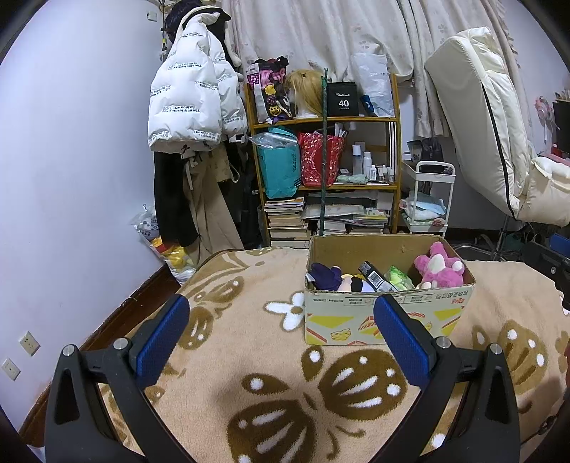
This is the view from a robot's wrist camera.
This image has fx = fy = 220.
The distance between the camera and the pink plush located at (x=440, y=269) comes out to 26.5 centimetres.
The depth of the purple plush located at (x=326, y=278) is 27.7 centimetres.
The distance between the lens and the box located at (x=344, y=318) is 25.4 centimetres.
